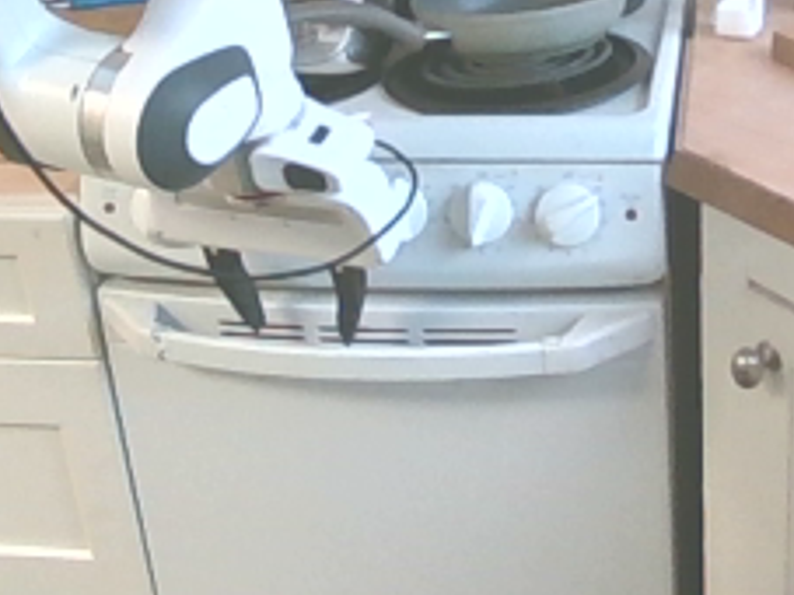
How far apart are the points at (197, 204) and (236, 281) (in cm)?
8.2
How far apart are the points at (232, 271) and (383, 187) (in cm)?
16.6
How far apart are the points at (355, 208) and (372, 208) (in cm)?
1.5
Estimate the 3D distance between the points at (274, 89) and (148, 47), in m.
0.111
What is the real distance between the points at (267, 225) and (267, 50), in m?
0.159
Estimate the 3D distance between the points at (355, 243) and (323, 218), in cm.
2.9
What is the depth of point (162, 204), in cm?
105.8
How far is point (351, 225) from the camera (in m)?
0.998
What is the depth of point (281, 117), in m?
0.966
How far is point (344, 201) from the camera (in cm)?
97.6
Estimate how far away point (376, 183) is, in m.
0.996
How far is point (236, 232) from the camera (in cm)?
104.6
